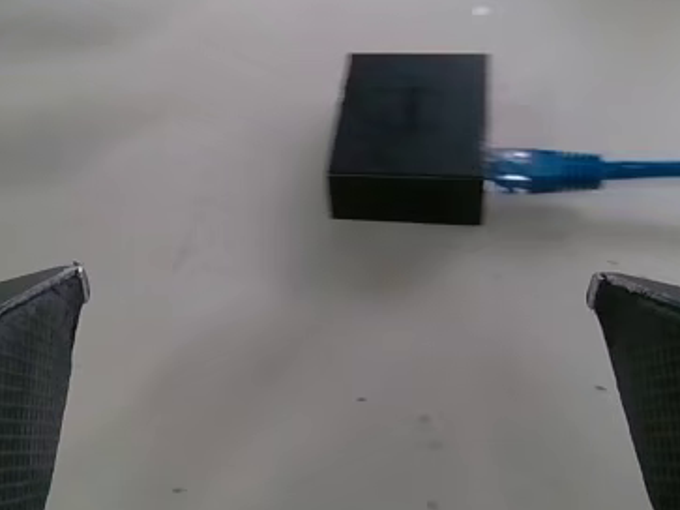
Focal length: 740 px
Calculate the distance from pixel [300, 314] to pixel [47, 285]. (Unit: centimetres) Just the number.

9.3

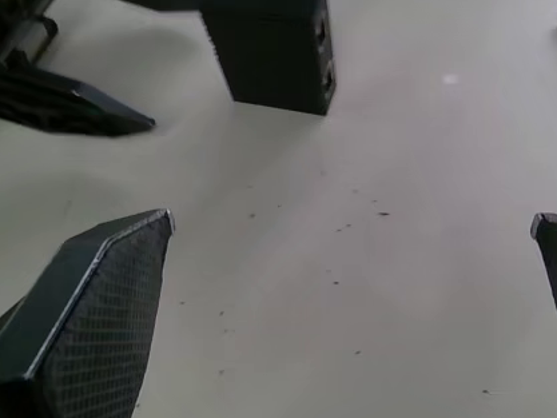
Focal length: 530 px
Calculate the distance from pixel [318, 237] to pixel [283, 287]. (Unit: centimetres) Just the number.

2.3

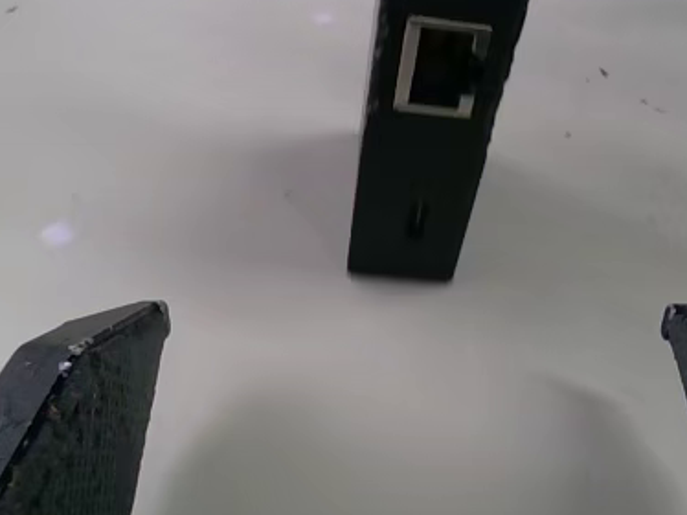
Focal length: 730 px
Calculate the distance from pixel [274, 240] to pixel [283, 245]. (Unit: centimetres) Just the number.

0.2

